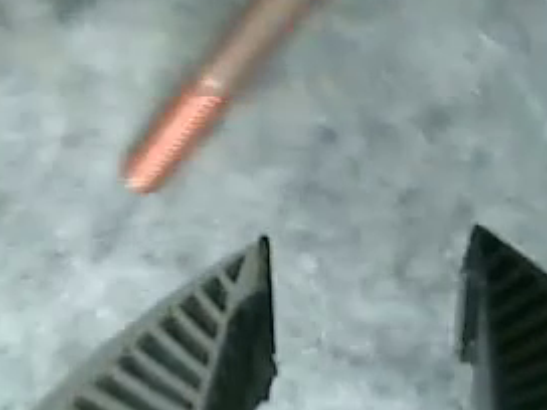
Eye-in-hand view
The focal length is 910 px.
### What's the as-the-crow-flies distance from the spot at (431, 31) to the copper bolt at pixel (264, 21)?
A: 3.1 cm B: 0.9 cm C: 0.5 cm D: 1.6 cm
A

### Compare the spot at (545, 113) with the spot at (87, 262): which one is closer to the camera?
A: the spot at (545, 113) B: the spot at (87, 262)
A

### How far is the spot at (332, 362) from where the picture was taken?
A: 11.5 cm B: 18.9 cm C: 7.0 cm D: 31.0 cm
B

### The spot at (332, 362) to the spot at (545, 113), how far?
A: 6.8 cm B: 3.2 cm C: 14.3 cm
A

